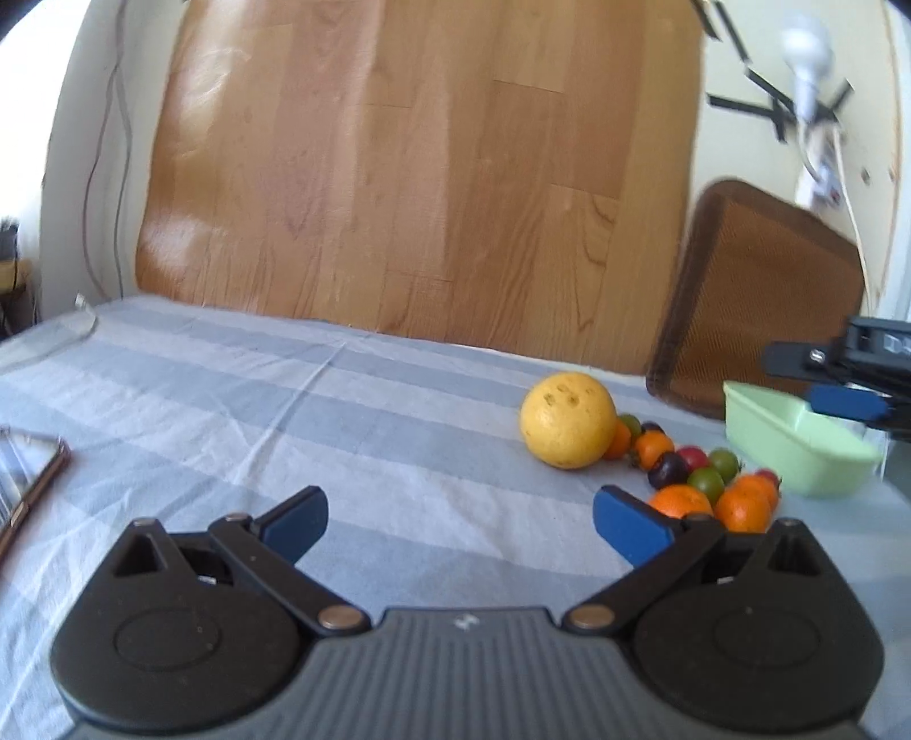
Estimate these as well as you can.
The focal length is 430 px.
<question>Is the width of the big yellow citrus fruit located at (567,417) shorter than 20 cm?</question>
<answer>Yep.</answer>
<question>Moving the pale green dish located at (817,458) horizontally to reach the big yellow citrus fruit located at (567,417): right or left?</question>
<answer>Left.</answer>
<question>Toward the pale green dish located at (817,458): must the blue striped cloth located at (188,414) shift left or right in the frame?</question>
<answer>Right.</answer>
